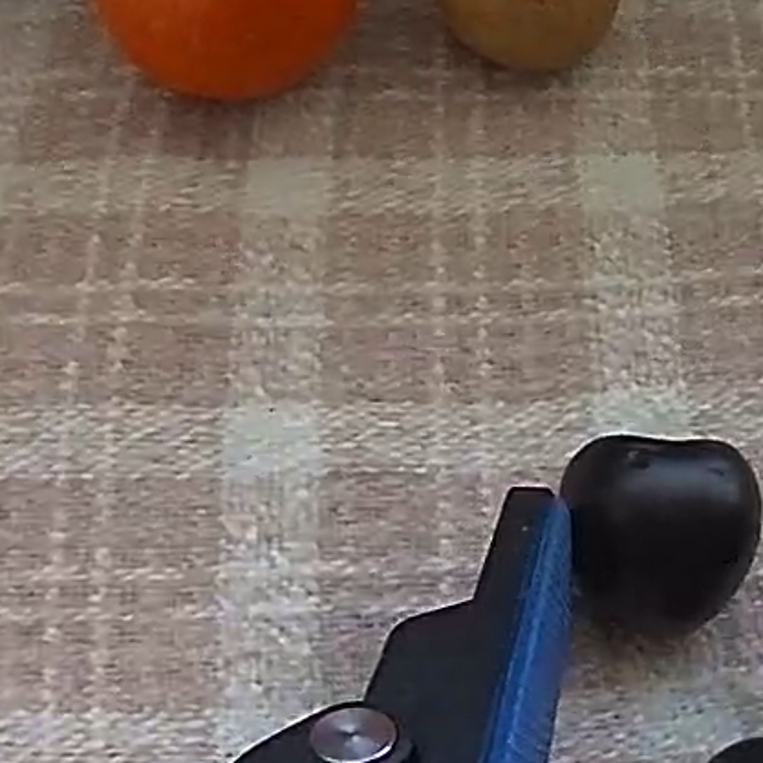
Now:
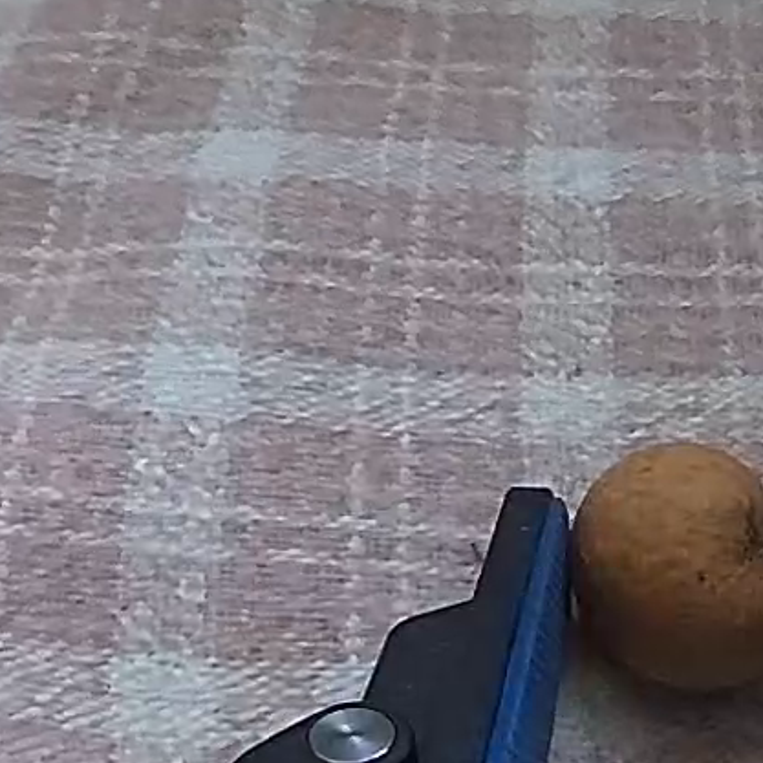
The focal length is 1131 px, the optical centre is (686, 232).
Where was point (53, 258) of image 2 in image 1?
out of view
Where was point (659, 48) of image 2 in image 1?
[7, 535]
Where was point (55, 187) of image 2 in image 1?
out of view
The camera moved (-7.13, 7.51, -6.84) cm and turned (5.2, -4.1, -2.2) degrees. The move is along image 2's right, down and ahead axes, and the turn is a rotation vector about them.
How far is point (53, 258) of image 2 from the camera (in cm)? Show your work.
In image 1: out of view, so can't triangulate
Estimated depth ≈ 13.7 cm
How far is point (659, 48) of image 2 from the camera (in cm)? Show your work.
In image 1: (7, 535)
Lens distortion: too large to triangulate
Estimated depth ≈ 18.6 cm
